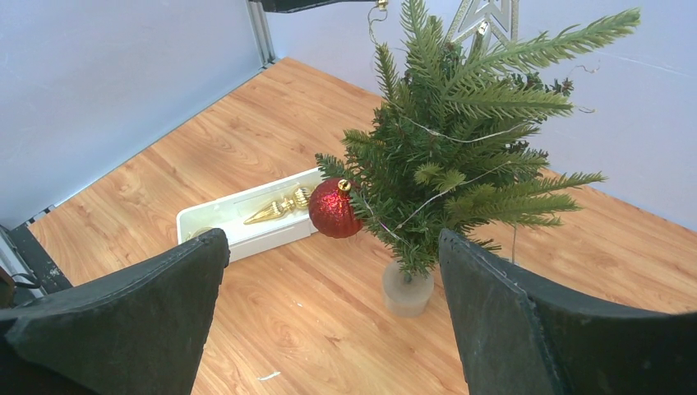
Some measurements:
Of the surface at <417, 217> and the surface at <181, 353>, which one is farther from the camera?
=> The surface at <417, 217> sits farther back.
Where along the depth axis is the surface at <85, 83>, counting from the camera? (in cm)
=> 69.9 cm or so.
Camera-to-surface at <352, 43> range? (in cm)
=> The camera is 79.8 cm from the surface at <352, 43>.
Quick check: how far is the surface at <417, 217> from the surface at <181, 353>? (in cm)
=> Straight line: 19.9 cm.
Is the surface at <652, 72> set back farther from the camera than the surface at <473, 129>? True or false?
=> True.
From the surface at <352, 43>, how far is the surface at <286, 90>? (in cm)
=> Somewhere around 20.2 cm.
distance camera the surface at <286, 90>
(in cm)
=> Looks like 88.4 cm.
